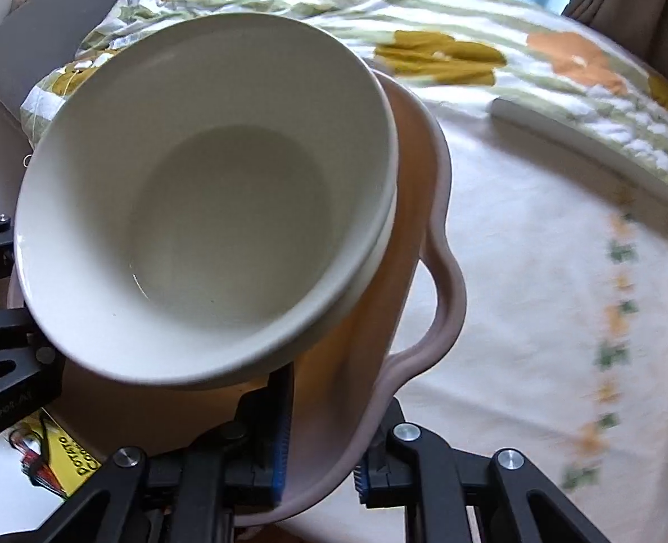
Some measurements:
Operator: Looking at this photo, what's the depth of the flat white strip, in cm? Answer in a sentence.
Robot: The camera is separated from the flat white strip by 26.8cm.
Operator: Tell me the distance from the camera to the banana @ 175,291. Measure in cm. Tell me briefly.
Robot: I don't see the banana anywhere in the frame.
Operator: For this image, determine the depth of the flowered quilt @ 455,46. Measure in cm. Tell me briefly.
Robot: The camera is separated from the flowered quilt @ 455,46 by 61.3cm.
